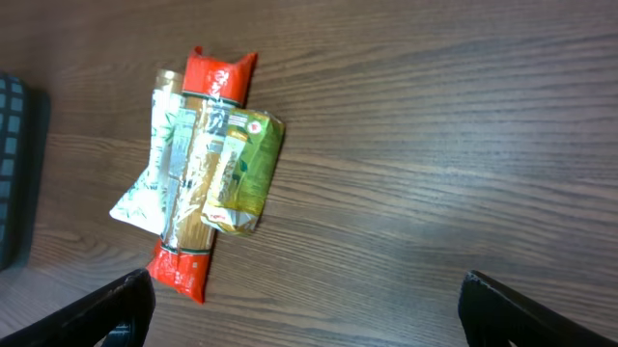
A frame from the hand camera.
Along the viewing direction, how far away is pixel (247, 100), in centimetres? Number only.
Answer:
38.7
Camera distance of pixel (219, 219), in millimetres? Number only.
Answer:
329
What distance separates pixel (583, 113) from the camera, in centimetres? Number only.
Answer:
24.8
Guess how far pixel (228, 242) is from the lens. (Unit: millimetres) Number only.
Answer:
380
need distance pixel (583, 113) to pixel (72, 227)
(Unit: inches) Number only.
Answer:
26.7
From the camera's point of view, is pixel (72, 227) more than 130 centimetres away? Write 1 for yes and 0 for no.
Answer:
0
